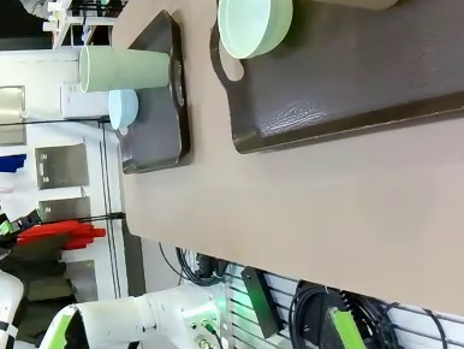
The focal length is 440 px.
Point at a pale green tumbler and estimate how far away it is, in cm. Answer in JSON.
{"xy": [106, 67], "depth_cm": 72.2}
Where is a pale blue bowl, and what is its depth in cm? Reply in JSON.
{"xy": [254, 22], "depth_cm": 43.8}
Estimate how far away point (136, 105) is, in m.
0.93
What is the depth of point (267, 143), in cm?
51.4
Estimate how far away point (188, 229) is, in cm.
80.5
